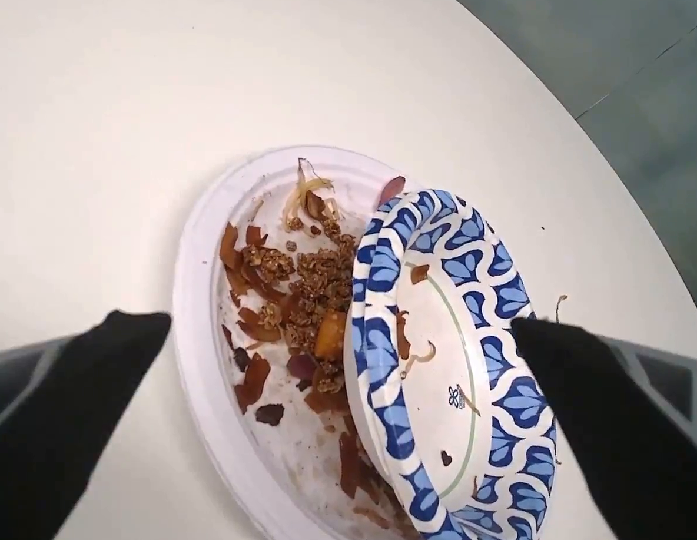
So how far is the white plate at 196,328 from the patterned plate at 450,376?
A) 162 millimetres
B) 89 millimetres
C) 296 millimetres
A
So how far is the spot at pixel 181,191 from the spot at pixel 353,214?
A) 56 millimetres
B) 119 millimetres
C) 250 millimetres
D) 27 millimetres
B
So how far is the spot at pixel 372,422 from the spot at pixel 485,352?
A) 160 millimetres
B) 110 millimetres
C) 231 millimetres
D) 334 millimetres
A
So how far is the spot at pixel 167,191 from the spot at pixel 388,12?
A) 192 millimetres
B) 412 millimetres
B
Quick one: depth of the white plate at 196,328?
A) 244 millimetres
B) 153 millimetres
A
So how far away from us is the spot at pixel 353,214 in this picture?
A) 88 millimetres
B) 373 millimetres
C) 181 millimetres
B
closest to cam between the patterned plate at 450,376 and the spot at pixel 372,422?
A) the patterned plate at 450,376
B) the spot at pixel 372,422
B
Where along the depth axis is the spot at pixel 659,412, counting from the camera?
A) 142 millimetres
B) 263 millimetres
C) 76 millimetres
C
